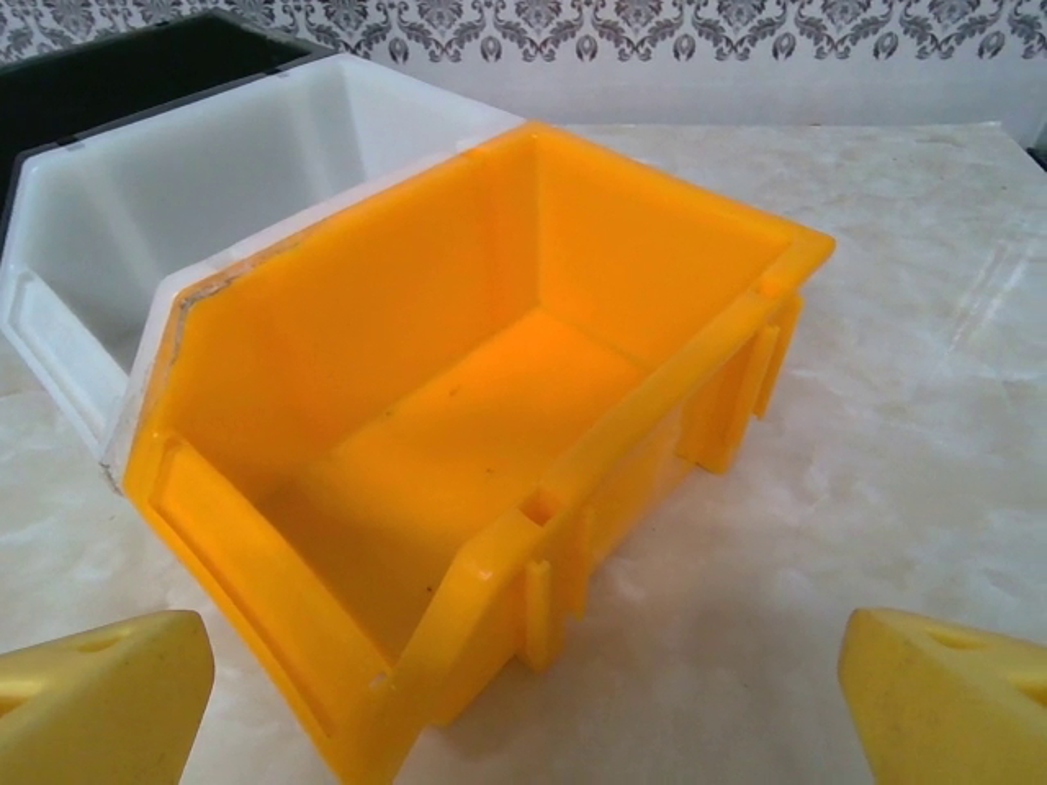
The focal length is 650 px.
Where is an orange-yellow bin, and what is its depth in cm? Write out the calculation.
Position in the image: (246, 376)
Opposite edges: (209, 594), (731, 200)
Apparent size = √((731 - 209)² + (594 - 200)²) = 654 px
Actual size ≈ 18.9 cm
Distance from the camera = focal length · actual size / apparent size = 650 · 18.9 / 654 = 18.8 cm
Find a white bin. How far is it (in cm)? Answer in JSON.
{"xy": [197, 179], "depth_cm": 25.7}
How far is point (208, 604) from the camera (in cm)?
19.6
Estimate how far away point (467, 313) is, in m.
0.246
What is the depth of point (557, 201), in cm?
23.8
